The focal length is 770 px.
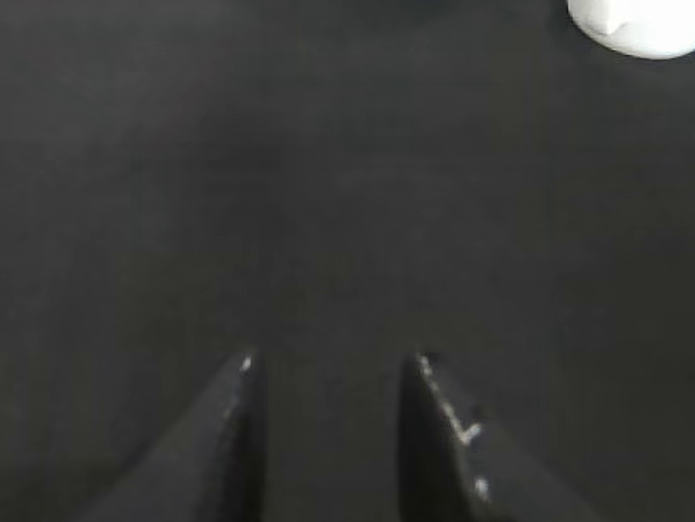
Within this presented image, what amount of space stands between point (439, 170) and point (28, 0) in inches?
10.55

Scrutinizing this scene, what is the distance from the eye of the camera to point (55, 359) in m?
0.31

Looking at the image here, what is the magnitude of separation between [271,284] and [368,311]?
4.4cm

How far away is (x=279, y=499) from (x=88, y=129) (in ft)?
0.70

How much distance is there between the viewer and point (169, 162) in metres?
0.37

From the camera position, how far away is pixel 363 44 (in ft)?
1.45

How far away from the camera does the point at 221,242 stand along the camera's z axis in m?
0.35

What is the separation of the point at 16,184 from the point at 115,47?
110mm

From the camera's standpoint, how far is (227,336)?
12.48 inches

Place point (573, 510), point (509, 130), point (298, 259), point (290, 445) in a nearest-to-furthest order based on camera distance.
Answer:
point (573, 510) → point (290, 445) → point (298, 259) → point (509, 130)

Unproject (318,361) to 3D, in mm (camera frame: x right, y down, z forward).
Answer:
(-12, 40, 313)

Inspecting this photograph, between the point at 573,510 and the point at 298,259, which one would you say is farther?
the point at 298,259

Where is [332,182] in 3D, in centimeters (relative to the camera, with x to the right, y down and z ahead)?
(-0.7, -3.8, 37.3)

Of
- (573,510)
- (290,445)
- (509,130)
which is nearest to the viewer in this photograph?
(573,510)

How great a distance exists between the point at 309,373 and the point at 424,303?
6.0cm

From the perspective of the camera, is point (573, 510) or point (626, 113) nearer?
point (573, 510)

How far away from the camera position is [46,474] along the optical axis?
27.9 centimetres

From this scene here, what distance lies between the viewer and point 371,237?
13.93 inches

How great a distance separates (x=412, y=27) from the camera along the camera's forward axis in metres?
0.45

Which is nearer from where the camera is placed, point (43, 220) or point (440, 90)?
point (43, 220)

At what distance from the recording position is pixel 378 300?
333 mm

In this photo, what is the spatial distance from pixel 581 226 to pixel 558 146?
0.175 feet

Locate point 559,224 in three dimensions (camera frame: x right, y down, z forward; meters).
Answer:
(0.099, -0.017, 0.366)
